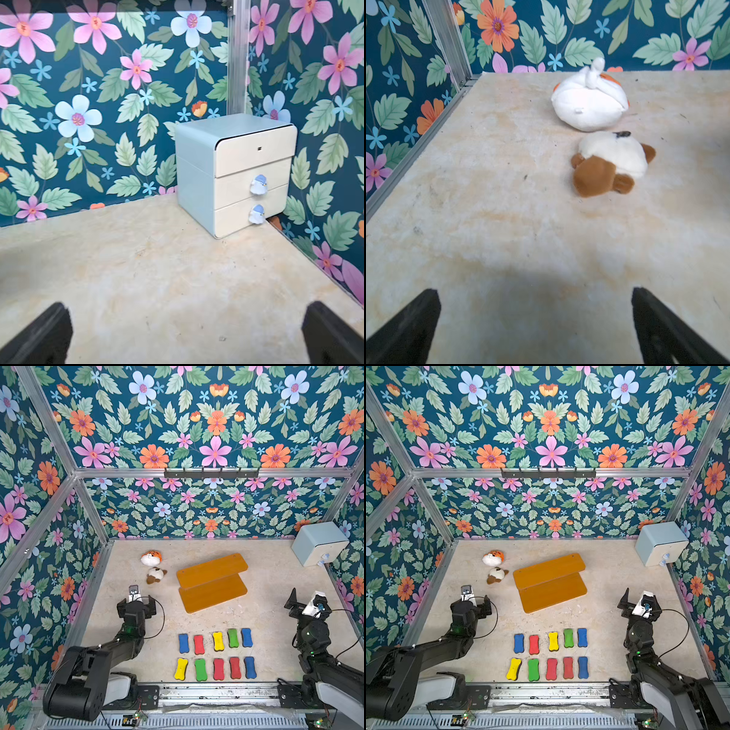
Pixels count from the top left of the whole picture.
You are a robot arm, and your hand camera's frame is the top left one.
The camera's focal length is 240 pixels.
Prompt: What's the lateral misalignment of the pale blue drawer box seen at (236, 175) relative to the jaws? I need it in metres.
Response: 0.087 m to the right

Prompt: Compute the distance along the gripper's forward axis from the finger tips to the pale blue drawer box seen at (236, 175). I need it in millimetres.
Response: 287 mm

